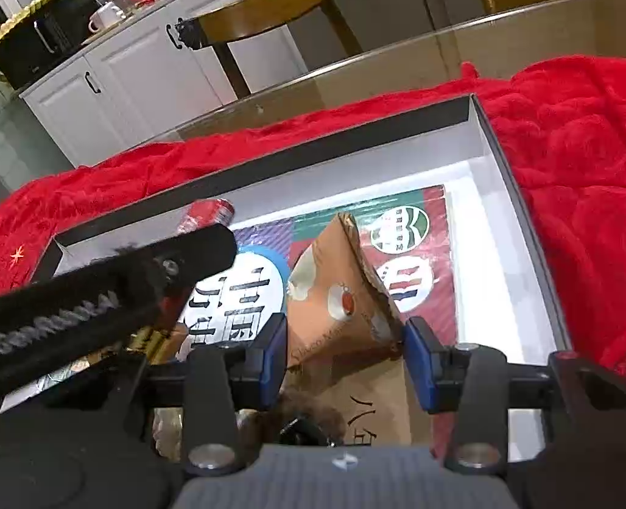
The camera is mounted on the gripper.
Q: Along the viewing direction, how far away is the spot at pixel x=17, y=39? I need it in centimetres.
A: 156.7 cm
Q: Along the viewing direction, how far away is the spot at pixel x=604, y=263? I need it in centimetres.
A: 16.4 cm
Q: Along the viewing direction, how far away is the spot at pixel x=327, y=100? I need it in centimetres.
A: 39.7 cm
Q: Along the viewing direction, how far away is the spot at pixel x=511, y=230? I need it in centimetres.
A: 17.8 cm
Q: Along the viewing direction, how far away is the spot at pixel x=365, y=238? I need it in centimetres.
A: 22.9 cm
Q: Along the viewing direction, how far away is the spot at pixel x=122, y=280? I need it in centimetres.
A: 11.3 cm
